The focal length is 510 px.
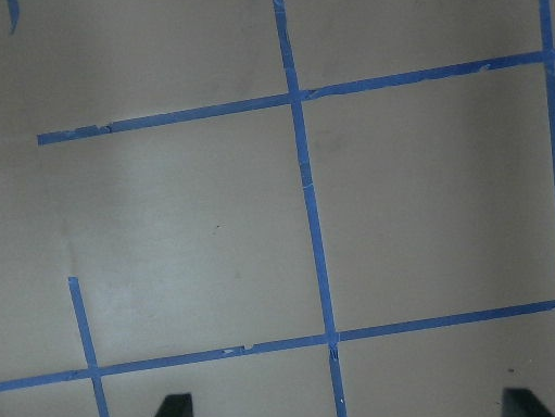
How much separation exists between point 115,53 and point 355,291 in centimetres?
32.2

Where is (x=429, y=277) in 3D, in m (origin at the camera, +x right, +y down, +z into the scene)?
(0.150, 0.068, 0.490)

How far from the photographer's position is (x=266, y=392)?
20.36 inches

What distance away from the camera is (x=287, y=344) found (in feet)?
1.670

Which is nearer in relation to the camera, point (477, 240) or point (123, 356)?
point (477, 240)

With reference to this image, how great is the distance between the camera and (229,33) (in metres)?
0.474

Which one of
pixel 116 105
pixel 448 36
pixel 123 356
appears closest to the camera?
pixel 448 36

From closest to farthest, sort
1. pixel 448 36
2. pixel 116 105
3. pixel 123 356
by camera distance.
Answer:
pixel 448 36, pixel 116 105, pixel 123 356

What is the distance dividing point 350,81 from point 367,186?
99 mm

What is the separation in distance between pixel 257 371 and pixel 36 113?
0.332m

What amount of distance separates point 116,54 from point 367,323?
353 millimetres

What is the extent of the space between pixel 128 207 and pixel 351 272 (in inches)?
8.92

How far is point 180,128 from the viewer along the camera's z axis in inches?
19.22

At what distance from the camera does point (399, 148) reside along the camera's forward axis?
1.562 feet

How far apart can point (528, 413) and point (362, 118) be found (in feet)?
1.240

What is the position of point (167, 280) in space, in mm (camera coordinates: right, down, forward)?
(-109, 72, 509)

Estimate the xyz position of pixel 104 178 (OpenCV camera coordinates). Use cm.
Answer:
(-16.6, -2.9, 49.9)

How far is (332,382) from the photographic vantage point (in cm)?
51.1

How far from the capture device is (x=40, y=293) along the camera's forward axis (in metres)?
0.519

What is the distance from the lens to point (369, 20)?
0.463 m

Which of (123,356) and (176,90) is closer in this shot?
(176,90)

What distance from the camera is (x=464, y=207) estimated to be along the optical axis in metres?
0.479

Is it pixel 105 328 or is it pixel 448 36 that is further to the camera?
pixel 105 328
